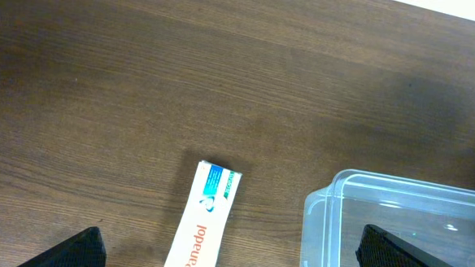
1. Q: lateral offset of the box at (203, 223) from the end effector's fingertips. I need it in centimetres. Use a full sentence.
The side-to-side move that centers the gripper on the box at (203, 223) is 3 centimetres to the left.
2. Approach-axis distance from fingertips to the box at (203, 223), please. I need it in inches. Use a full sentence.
Looking down the gripper's axis, the fingertips are behind the box at (203, 223) by 6 inches.
